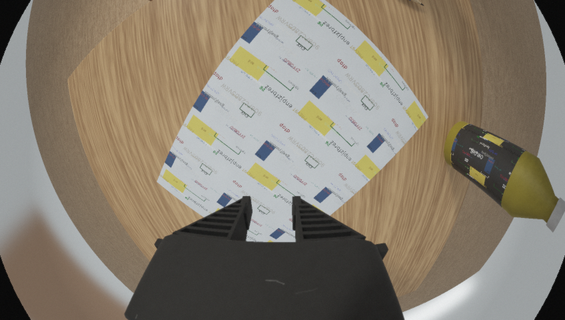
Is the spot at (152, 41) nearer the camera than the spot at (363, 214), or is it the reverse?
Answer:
the spot at (152, 41)
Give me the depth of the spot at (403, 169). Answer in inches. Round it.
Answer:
8 inches
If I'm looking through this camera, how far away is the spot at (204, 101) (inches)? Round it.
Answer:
7 inches
